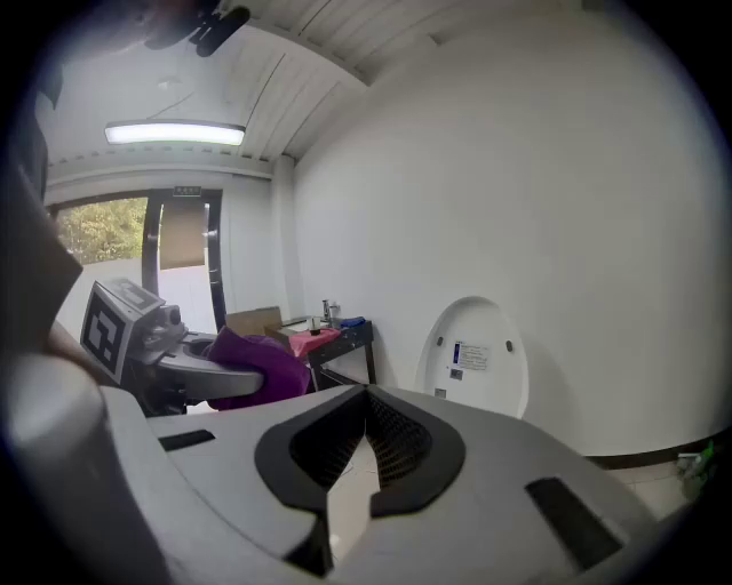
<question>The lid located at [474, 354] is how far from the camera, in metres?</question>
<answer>The camera is 0.591 m from the lid located at [474, 354].</answer>
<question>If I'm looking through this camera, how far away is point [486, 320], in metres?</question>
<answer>0.572 m, roughly.</answer>
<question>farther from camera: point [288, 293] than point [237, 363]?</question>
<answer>yes</answer>
